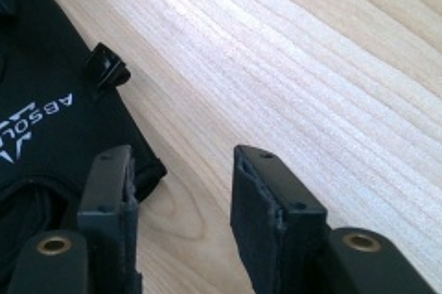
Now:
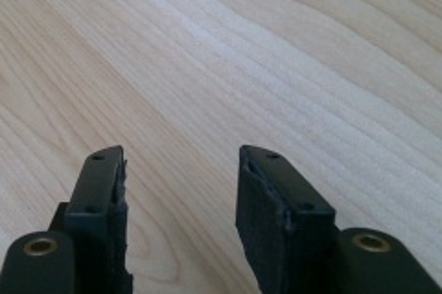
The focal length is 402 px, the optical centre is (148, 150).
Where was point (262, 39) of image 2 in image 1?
[287, 11]
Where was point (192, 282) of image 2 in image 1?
[216, 239]
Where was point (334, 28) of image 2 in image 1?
[357, 2]
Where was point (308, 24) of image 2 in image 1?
out of view
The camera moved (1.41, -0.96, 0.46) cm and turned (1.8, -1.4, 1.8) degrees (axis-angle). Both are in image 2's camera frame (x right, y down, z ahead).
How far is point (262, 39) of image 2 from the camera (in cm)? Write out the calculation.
Match in image 1: (287, 11)
Lens distortion: small
Without the rotation = (287, 11) rotated by (-1.8, 1.4, -1.8) degrees = (292, 19)
Parallax in x = 292 - 262 = 30 px
Pixels from centre = 292 - 148 = 144 px
Depth = (focal length · move right - pixels from centre · move ahead) / parallax = (402 · 1.41 - 144 · 0.46) / 30 = (566.82 - 66.24) / 30 = 500.58 / 30 = 16.7 cm
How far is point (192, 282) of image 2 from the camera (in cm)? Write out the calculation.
Match in image 1: (216, 239)
Lens distortion: small
Without the rotation = (216, 239) rotated by (-1.8, 1.4, -1.8) degrees = (230, 250)
Parallax in x = 230 - 192 = 38 px
Pixels from centre = 230 - 148 = 82 px
Depth = (focal length · move right - pixels from centre · move ahead) / parallax = (402 · 1.41 - 82 · 0.46) / 38 = (566.82 - 37.72) / 38 = 529.1 / 38 = 13.9 cm
